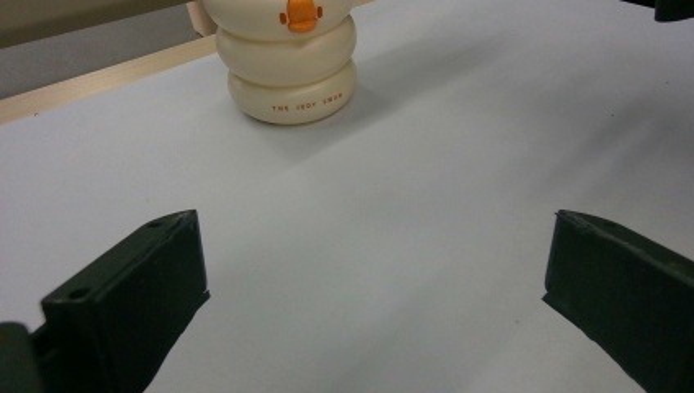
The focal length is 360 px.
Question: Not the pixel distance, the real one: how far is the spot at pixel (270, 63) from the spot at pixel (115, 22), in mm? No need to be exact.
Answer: 1628 mm

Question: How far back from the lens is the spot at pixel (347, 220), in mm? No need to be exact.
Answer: 216 mm

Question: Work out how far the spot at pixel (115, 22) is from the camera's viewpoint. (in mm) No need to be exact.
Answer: 1438 mm

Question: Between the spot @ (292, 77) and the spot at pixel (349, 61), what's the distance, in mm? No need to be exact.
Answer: 55 mm

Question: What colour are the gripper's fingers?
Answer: The gripper's fingers are black.

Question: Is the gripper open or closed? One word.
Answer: Open

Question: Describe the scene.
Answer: A cream-coloured object with rounded, stacked rings and an orange beak stands near the far edge of a pale surface. Two dark gripper fingers reach in from the left and right, with nothing between them. A strip of light wood runs along the edge of the surface at the upper left.

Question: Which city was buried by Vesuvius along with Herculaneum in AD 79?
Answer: Pompeii

